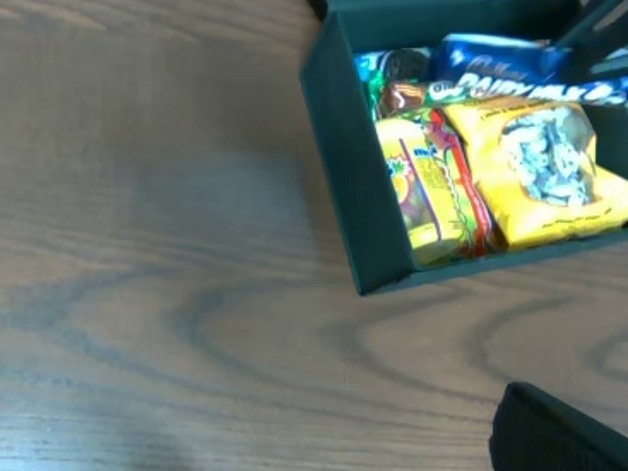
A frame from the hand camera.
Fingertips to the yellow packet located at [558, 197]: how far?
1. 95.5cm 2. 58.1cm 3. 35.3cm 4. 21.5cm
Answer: 3
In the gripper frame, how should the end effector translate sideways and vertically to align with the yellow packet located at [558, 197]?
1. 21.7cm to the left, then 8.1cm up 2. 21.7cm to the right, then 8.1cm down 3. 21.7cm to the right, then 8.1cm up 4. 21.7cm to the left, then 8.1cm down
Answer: 2
